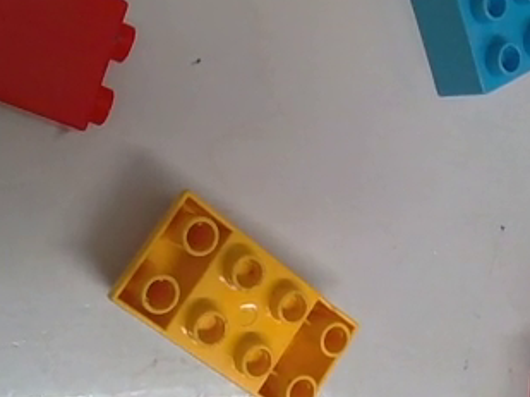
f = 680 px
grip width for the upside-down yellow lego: 3.1 centimeters
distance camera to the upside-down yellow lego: 16.7 centimeters
